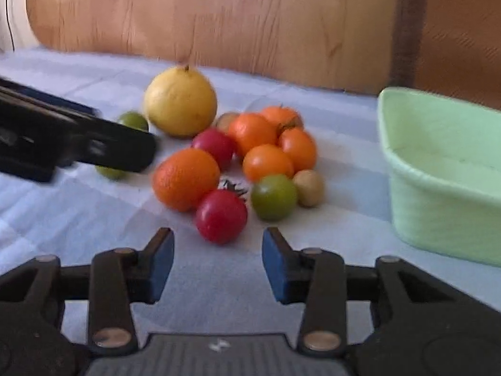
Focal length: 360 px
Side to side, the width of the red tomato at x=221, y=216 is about 2.7 cm.
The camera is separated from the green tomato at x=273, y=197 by 19.8 cm.
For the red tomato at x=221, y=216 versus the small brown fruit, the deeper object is the small brown fruit.
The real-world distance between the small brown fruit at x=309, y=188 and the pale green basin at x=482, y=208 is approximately 10.5 cm.
